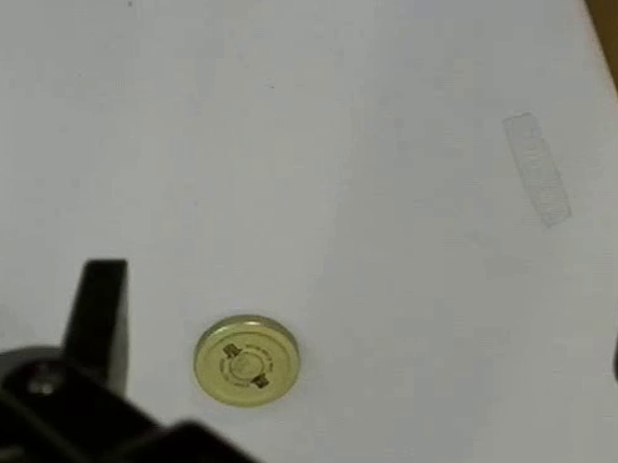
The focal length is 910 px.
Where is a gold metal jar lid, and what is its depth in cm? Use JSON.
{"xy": [244, 360], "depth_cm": 58.3}
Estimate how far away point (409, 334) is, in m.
0.577
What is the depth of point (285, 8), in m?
0.484
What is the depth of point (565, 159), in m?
0.521
